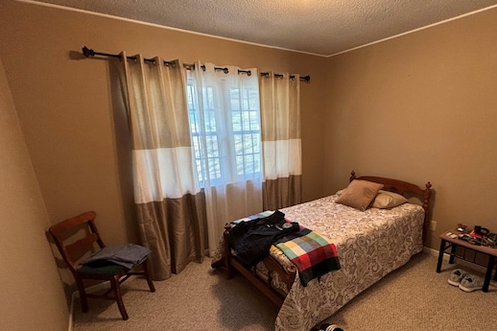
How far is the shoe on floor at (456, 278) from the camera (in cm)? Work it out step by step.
Edge pixels: (461, 269), (450, 285)
Physical size ≈ 18.7 cm
Size in pixels = √((461 − 450)² + (285 − 269)²) = 19 px
Focal length ≈ 250 px
Depth = focal length × physical size / size in pixels = 250 × 18.7 / 19 = 246.1 cm
